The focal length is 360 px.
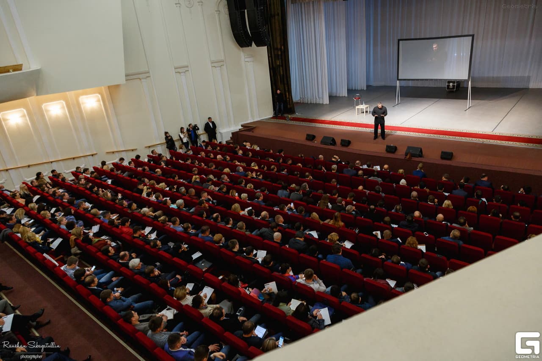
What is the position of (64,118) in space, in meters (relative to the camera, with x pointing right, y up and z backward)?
(-6.93, 2.09, -11.95)

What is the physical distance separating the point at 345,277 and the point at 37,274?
5233mm

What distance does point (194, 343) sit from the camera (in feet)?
13.9

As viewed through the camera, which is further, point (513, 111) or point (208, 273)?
point (513, 111)

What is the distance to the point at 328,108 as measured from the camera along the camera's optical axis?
16.4 meters

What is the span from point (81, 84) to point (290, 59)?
35.1 ft

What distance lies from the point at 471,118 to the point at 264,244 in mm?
9699

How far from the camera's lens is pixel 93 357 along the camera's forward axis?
4.33 m

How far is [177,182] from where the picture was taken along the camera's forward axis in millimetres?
9055

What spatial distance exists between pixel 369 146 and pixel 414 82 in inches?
350

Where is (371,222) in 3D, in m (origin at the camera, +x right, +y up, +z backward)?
(1.84, -0.78, -6.51)

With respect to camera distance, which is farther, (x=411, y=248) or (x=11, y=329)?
(x=411, y=248)

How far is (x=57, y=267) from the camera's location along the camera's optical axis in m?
5.56

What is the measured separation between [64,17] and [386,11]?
47.1 feet

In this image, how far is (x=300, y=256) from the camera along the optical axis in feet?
18.3

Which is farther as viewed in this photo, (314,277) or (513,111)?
(513,111)

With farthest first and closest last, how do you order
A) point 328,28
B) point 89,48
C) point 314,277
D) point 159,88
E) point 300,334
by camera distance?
point 328,28
point 159,88
point 89,48
point 314,277
point 300,334

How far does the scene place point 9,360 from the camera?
379 cm

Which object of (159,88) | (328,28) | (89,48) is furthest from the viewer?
(328,28)

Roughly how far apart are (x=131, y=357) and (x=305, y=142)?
931 cm

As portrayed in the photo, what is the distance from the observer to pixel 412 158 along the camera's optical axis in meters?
9.88

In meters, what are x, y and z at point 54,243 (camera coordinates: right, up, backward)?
(-4.01, -1.16, -6.58)

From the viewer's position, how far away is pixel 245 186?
29.4 ft
